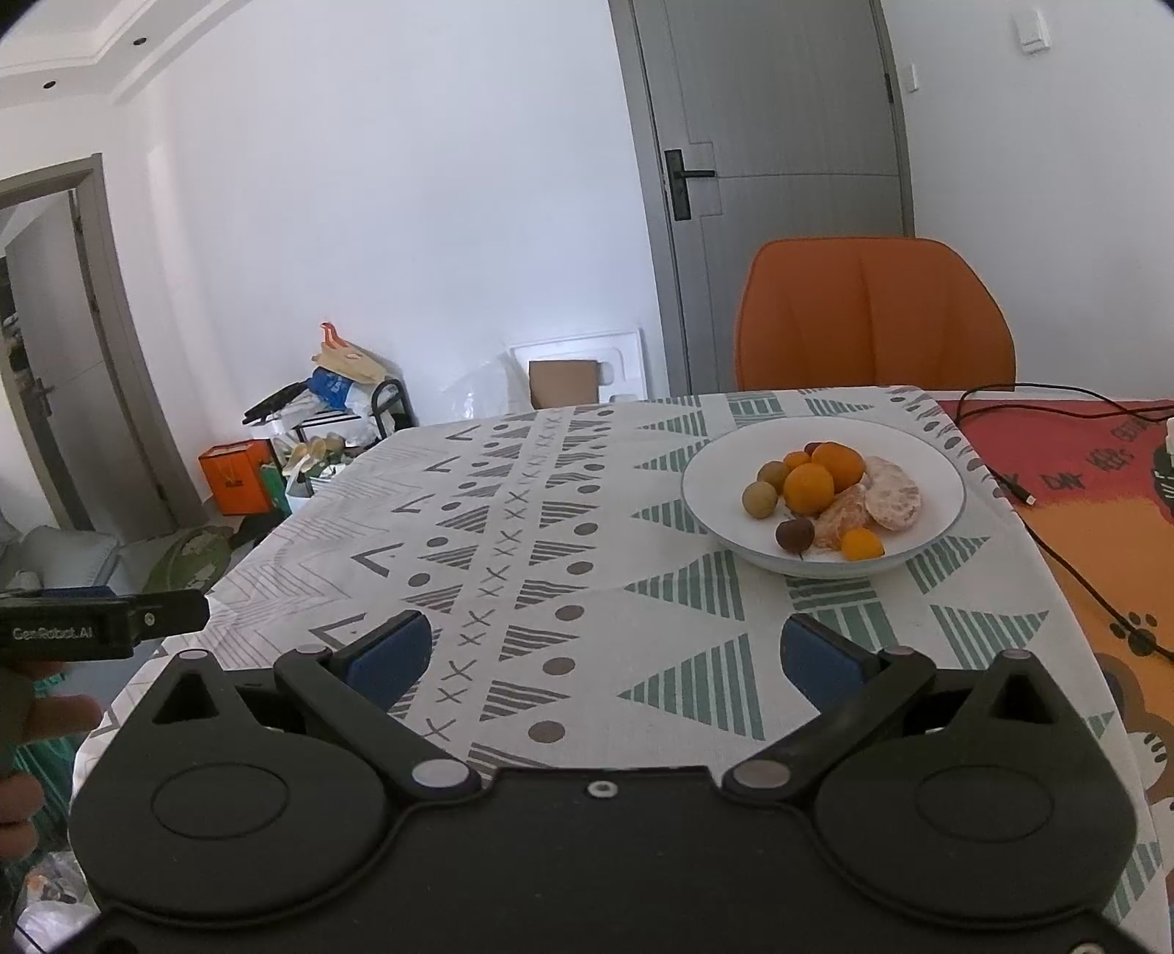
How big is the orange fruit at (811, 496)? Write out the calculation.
Physical size ~ 3.6 cm
Endpoints: (797, 467), (820, 512)
Apparent size = sqrt((820 - 797)**2 + (512 - 467)**2) = 51 px
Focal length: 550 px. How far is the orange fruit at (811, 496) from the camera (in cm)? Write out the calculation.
Depth = focal length * physical size / apparent size = 550 * 3.6 / 51 = 38.8 cm
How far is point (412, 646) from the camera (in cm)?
11.5
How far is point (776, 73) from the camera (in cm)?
129.9
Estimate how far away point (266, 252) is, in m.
1.821
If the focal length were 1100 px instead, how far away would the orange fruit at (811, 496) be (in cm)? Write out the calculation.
Depth = focal length * physical size / apparent size = 1100 * 3.6 / 51 = 77.6 cm
